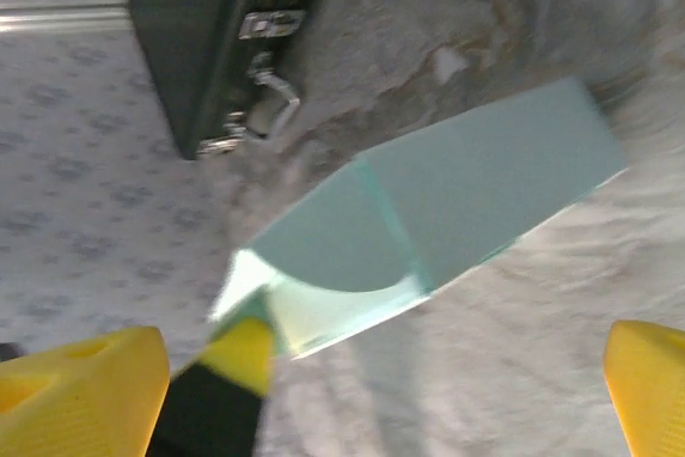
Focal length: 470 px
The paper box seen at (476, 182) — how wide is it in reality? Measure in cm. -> My estimate is 4.2 cm.
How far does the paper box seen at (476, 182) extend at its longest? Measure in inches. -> close to 6.6 in
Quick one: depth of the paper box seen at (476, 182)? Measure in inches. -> About 5.5 in from the camera.
